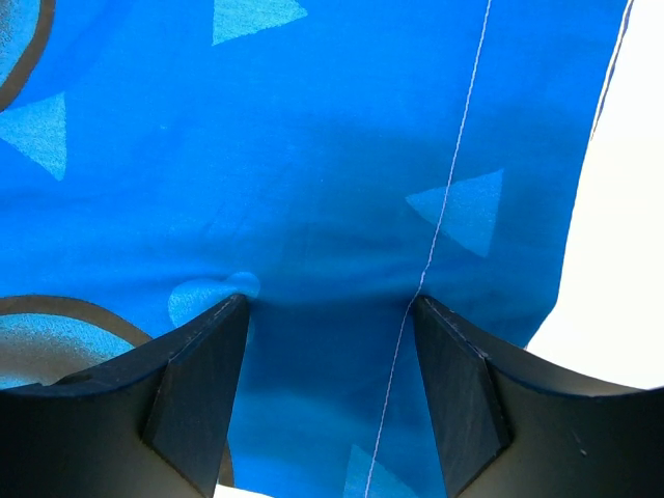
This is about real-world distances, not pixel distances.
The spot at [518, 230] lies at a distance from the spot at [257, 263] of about 9.2cm.
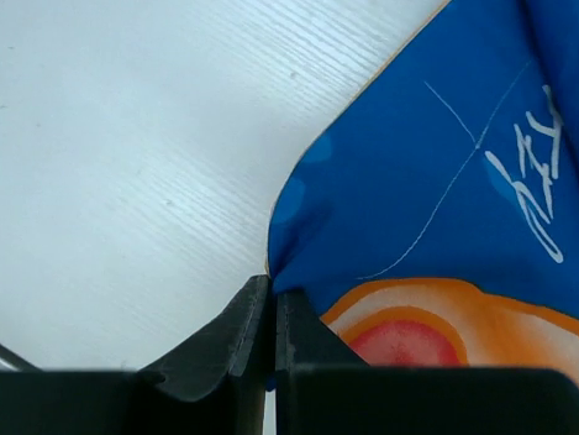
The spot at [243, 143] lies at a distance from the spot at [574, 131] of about 16.6cm.
